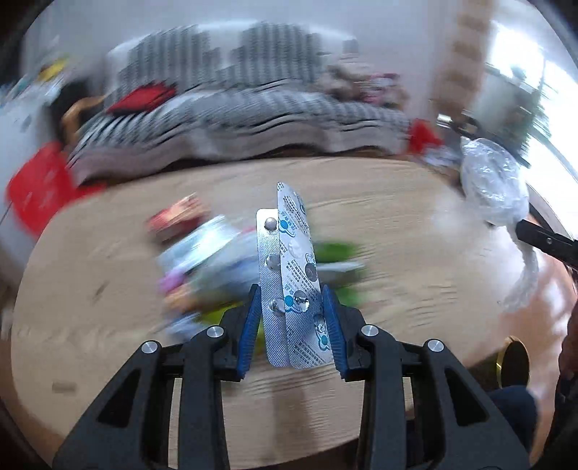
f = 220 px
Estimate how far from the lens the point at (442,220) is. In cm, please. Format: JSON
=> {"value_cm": 43.6}
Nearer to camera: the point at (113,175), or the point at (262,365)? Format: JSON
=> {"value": "point at (262,365)"}
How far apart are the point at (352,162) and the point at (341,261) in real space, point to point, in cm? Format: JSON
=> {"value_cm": 38.7}
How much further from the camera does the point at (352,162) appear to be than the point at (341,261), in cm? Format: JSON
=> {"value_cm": 29.3}
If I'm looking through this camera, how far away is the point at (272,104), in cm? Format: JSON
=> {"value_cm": 79.5}
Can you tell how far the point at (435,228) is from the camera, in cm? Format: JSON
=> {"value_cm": 41.3}
